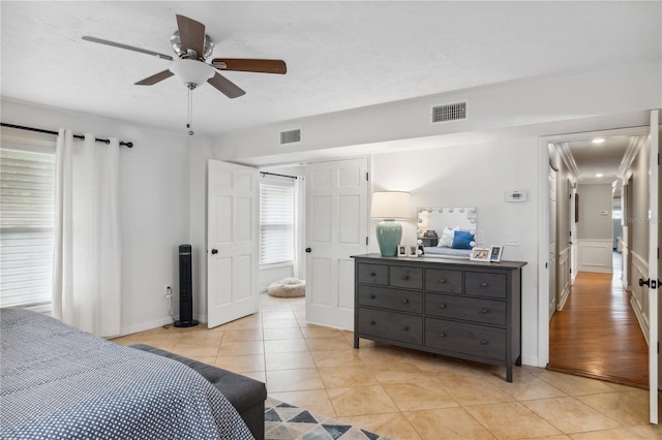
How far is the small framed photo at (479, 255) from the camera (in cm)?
350.4
